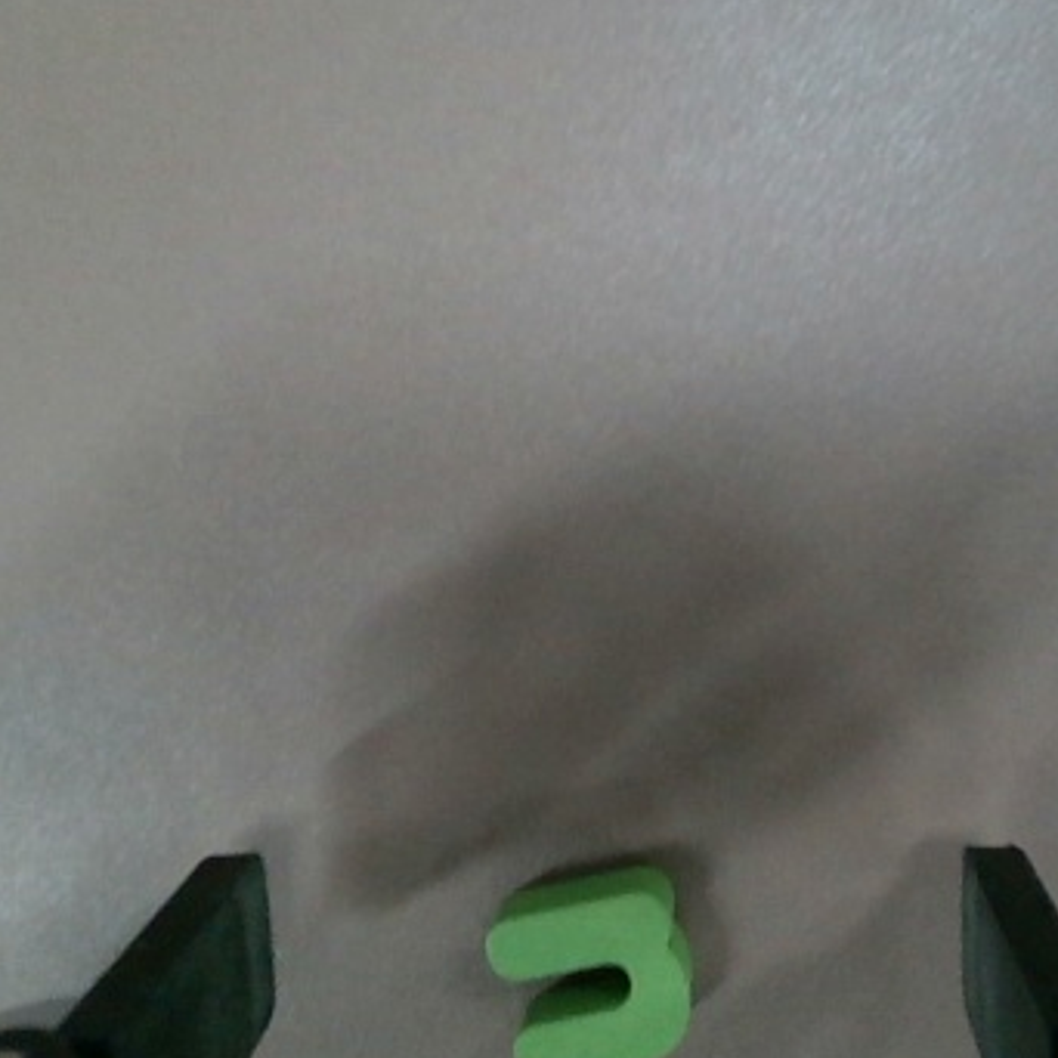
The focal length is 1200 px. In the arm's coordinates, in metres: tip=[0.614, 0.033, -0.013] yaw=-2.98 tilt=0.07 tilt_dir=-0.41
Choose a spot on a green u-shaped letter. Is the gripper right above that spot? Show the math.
Green u-shaped letter: pixel (592, 969)
Where the gripper would land: (617, 870)
Error right in the image ≈ -0.003 m
Error up in the image ≈ -0.012 m
Image right, in the arm's axes = (cos(yaw), sin(yaw)) = (cos(-2.98), sin(-2.98)) = (-0.987, -0.161)
Image up, in the arm's axes = (-sin(yaw), cos(yaw)) = (0.161, -0.987)
Move = error right * image right + error up * image up = -0.003 * (-0.987, -0.161) + (-0.012) * (0.161, -0.987) = (0.001, 0.012) m
New position = tip + move = (0.614, 0.033) + (0.001, 0.012) = (0.615, 0.045) m
Distance to move = sqrt(0.001^2 + 0.012^2) = 0.012 m
Lined up (within 0.02 m)? 0.012 < 0.02, so yes
